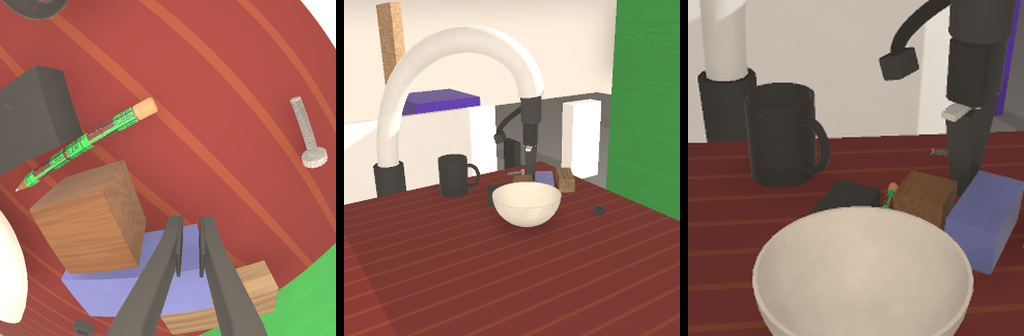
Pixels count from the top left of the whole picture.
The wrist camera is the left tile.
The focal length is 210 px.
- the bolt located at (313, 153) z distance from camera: 11.4 centimeters
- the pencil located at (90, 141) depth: 11.7 centimeters
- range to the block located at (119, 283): 10.9 centimeters
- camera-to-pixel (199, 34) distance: 10.4 centimeters
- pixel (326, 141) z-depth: 12.3 centimeters
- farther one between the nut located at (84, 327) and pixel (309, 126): the nut located at (84, 327)
